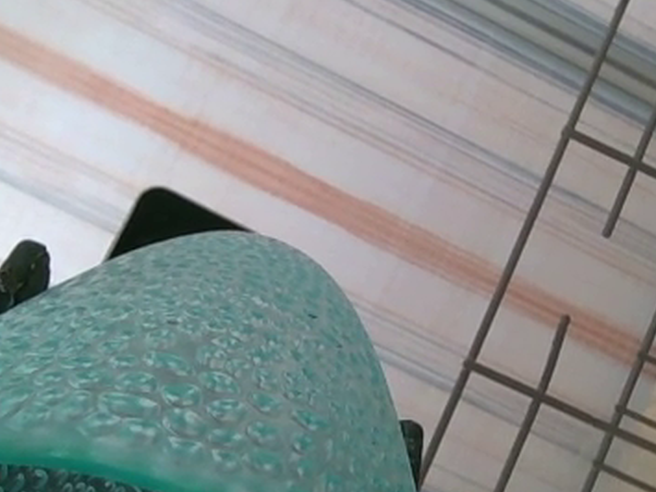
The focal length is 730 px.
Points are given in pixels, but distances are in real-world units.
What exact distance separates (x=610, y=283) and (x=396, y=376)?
0.791ft

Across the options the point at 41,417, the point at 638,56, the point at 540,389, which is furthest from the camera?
the point at 638,56

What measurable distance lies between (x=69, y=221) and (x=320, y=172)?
0.249 metres

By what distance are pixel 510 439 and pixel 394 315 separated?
0.174m

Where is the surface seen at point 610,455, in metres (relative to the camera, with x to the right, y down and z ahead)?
(0.286, 0.212, 0.698)

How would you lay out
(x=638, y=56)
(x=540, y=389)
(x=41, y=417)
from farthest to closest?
(x=638, y=56) → (x=540, y=389) → (x=41, y=417)

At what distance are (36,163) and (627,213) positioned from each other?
1.947ft

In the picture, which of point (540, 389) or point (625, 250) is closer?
point (540, 389)

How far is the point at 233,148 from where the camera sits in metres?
0.745

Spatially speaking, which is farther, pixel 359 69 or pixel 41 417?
pixel 359 69

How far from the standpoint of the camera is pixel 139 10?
2.478 ft

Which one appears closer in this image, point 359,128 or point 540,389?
point 540,389

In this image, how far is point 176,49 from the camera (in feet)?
2.468

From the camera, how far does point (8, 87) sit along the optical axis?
29.66 inches

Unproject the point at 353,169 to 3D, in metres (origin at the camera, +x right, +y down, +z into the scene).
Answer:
(0.028, -0.076, 0.740)

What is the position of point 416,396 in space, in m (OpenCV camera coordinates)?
(0.090, 0.152, 0.724)

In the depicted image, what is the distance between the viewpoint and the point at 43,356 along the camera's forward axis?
0.082 metres

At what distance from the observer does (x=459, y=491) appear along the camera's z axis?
28.20 inches

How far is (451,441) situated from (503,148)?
30.2 cm

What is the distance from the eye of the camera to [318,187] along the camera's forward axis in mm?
740

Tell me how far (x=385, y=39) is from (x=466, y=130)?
0.123 m

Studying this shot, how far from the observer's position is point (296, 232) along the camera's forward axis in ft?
2.422

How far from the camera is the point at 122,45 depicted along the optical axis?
75.4 cm
